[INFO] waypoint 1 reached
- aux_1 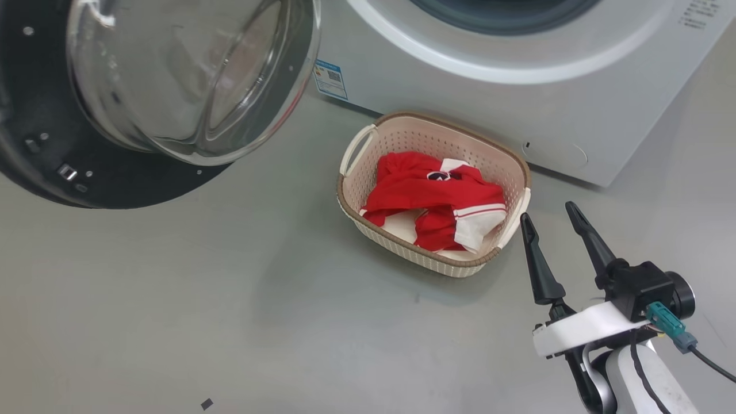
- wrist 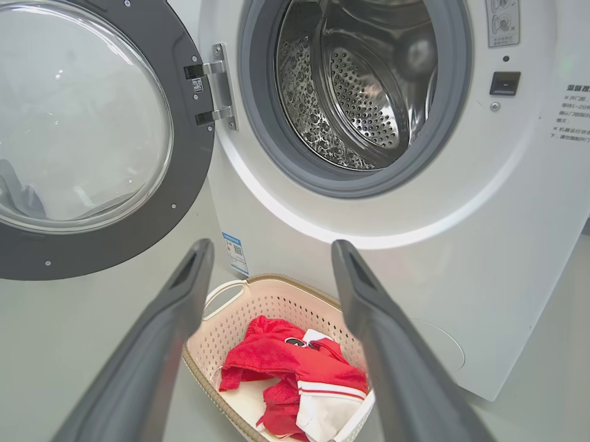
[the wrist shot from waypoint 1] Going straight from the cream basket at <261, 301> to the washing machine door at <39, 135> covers 42.1 cm.
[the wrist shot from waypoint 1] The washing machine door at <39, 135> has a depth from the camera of 31.8 cm.
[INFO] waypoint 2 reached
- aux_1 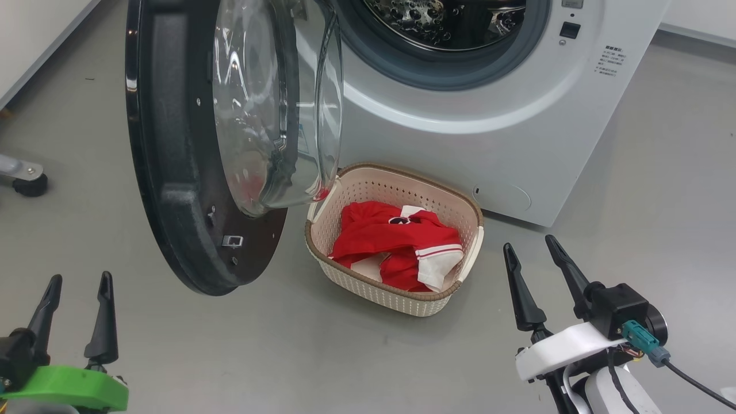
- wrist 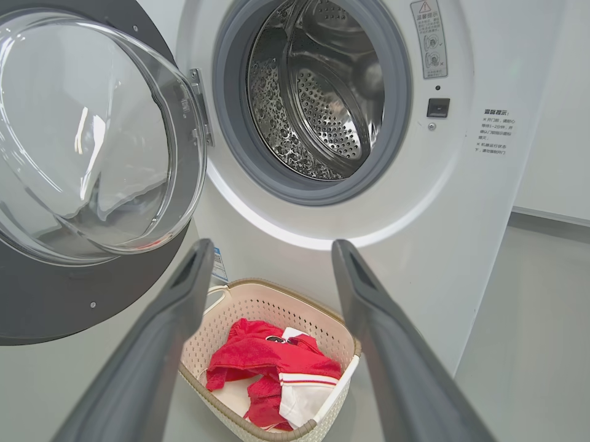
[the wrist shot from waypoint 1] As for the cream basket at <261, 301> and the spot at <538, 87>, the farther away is the cream basket at <261, 301>.
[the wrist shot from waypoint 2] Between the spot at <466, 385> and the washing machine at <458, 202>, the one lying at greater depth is the spot at <466, 385>.
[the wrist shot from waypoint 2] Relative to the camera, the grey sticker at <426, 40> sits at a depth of 34.6 cm.
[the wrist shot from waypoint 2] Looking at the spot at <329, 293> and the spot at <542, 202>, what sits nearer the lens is the spot at <329, 293>.
